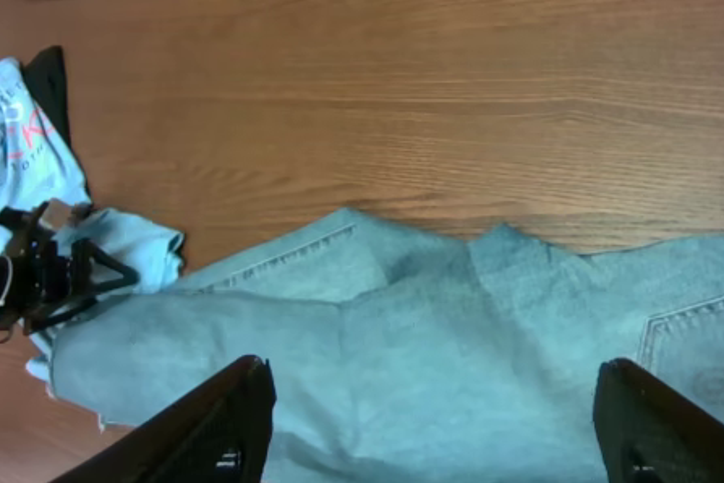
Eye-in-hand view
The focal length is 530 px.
Please estimate how far the jeans near x=434, y=339 lies ahead of the gripper tips along its pointing axis. Give it in cm. Approx. 27.5 cm
